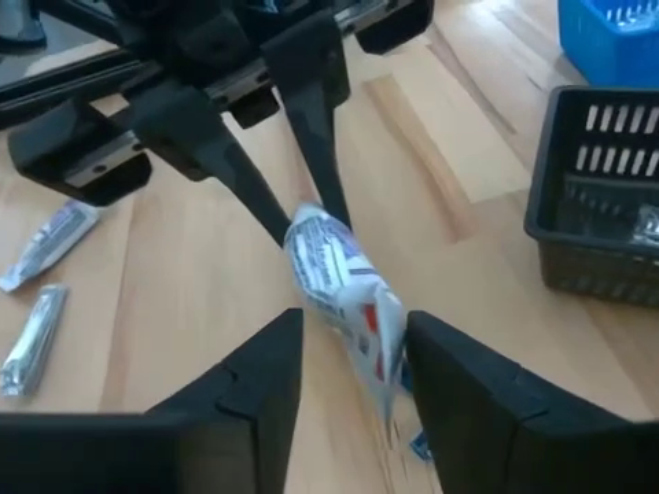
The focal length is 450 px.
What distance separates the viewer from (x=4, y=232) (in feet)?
1.172

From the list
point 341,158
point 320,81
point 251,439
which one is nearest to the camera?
point 251,439

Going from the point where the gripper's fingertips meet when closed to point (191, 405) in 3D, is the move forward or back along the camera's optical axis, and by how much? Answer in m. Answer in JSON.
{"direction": "back", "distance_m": 0.050}

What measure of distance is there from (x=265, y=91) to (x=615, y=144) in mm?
192

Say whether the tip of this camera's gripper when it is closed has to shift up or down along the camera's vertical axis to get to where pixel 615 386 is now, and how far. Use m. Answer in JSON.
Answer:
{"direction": "down", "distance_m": 0.040}

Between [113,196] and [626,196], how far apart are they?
0.271 meters

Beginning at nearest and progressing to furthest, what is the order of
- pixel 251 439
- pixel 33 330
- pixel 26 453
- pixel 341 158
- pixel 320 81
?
pixel 26 453, pixel 251 439, pixel 320 81, pixel 33 330, pixel 341 158

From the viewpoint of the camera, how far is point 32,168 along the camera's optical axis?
0.167m

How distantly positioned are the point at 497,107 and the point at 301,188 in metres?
0.156

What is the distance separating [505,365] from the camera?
0.076m

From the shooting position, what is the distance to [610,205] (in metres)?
0.247

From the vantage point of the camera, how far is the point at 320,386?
0.216 metres

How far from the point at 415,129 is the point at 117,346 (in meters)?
0.248

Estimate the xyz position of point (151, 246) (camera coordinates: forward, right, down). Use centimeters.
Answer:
(30.8, -12.4, 0.0)

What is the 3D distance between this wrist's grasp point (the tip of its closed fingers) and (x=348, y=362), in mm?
119

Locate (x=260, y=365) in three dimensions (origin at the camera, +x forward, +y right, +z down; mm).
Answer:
(73, -11, 19)

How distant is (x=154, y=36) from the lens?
0.166 meters

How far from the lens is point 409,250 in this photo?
26.0 cm

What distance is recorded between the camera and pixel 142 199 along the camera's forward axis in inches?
13.64

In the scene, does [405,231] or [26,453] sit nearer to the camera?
[26,453]

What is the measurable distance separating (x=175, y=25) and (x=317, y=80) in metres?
0.057

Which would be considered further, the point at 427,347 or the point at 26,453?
the point at 427,347

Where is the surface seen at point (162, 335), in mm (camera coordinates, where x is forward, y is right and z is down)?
(256, -97, 51)

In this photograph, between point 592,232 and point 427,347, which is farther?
point 592,232

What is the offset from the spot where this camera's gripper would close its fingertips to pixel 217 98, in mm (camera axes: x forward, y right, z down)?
(74, -55, -81)

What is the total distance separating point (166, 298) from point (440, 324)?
0.216 meters

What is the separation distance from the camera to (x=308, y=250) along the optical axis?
0.427 ft
